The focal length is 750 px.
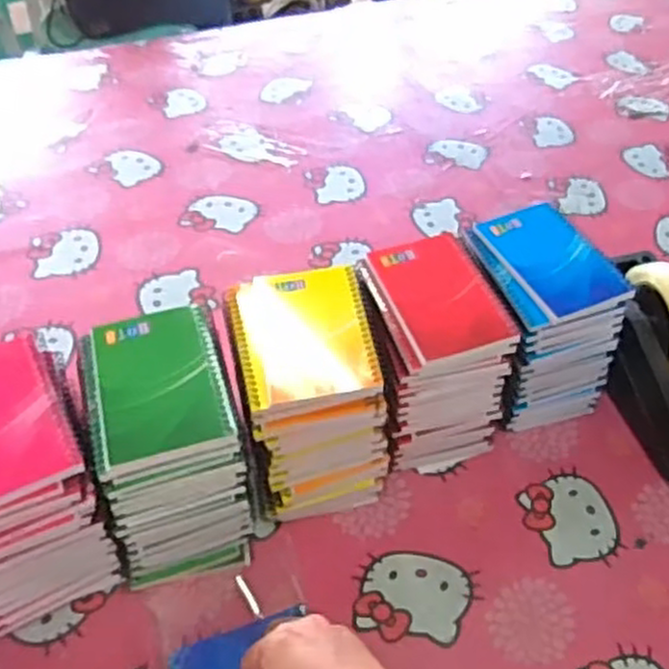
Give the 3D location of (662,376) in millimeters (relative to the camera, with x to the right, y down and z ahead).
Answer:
(285, 36, 615)

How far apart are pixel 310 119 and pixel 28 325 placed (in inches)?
18.45

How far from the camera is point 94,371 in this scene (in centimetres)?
55.9

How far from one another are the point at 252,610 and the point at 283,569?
0.118 feet

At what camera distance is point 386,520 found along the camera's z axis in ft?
2.031

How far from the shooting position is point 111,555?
582 millimetres

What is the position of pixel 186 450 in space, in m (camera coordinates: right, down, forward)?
(-0.093, 0.075, 0.518)

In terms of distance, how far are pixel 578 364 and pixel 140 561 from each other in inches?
14.99

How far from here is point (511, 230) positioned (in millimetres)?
642

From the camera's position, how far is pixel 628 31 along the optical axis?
4.054 ft

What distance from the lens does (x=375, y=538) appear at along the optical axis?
60.9cm

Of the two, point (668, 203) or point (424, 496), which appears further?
point (668, 203)

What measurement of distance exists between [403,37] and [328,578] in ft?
3.005

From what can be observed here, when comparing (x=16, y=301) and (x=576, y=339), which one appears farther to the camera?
(x=16, y=301)

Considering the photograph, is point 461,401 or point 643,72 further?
point 643,72

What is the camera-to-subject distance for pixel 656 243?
2.728ft

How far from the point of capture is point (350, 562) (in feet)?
1.961

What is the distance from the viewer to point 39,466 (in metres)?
0.503

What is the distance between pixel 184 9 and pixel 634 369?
1.490 m

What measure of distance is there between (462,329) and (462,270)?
0.204 ft

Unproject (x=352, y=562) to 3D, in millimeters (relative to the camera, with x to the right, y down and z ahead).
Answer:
(19, 177, 598)

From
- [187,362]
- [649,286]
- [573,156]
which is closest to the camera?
[187,362]

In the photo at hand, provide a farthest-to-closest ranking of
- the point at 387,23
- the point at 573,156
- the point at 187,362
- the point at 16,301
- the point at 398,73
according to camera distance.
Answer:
the point at 387,23, the point at 398,73, the point at 573,156, the point at 16,301, the point at 187,362
